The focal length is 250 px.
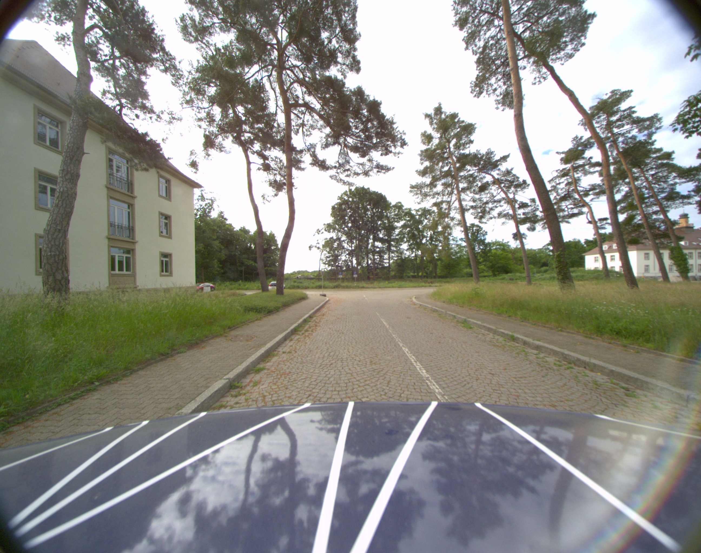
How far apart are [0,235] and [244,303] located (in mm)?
12295

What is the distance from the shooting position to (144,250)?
19986mm

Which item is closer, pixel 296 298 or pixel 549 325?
pixel 549 325

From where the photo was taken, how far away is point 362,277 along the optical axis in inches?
2955

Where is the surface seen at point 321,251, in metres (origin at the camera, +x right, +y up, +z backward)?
(-8.88, 7.92, -71.26)

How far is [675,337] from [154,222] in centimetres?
2888

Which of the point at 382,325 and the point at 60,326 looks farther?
the point at 382,325

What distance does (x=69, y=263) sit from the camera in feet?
48.0

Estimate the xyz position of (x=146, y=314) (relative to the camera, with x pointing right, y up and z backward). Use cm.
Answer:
(-484, -84, -580)

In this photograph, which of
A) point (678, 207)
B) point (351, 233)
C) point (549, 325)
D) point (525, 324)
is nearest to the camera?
point (549, 325)

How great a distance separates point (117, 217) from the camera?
1790cm

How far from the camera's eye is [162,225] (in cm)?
2205

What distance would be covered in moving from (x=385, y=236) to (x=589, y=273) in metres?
45.7

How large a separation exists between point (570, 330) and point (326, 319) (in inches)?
316

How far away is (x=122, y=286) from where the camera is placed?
59.2ft

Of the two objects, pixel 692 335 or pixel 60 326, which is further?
pixel 692 335

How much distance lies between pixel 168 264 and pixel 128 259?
12.8 feet

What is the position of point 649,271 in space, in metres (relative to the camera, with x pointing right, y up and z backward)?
(91.46, 2.50, -75.69)

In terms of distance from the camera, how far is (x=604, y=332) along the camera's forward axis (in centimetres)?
573

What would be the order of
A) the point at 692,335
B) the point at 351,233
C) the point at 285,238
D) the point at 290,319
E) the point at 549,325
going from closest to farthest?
the point at 692,335, the point at 549,325, the point at 290,319, the point at 285,238, the point at 351,233

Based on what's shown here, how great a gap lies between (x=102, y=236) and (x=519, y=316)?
959 inches

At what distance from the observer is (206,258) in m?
52.1

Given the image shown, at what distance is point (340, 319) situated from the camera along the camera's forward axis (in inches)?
409
